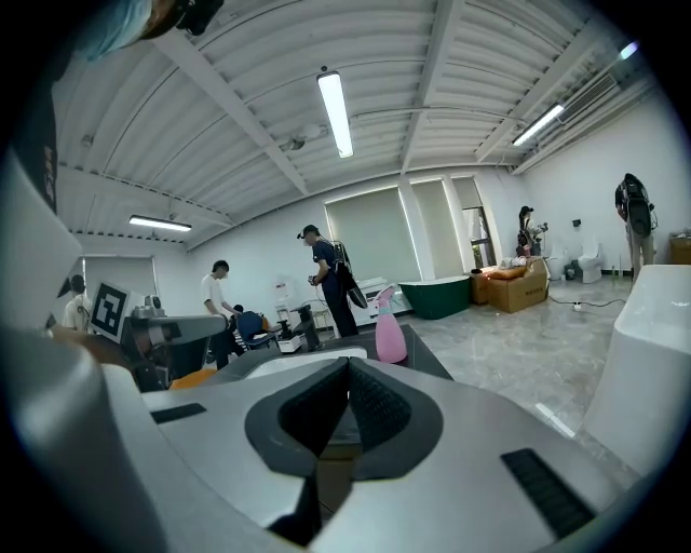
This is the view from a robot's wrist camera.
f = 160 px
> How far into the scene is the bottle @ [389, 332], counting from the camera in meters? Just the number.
0.43
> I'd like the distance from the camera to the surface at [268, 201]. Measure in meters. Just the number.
3.11
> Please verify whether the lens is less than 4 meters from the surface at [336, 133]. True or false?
true
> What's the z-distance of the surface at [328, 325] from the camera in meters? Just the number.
3.16
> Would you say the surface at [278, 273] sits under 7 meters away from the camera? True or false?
true
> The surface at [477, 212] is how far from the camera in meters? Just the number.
3.01
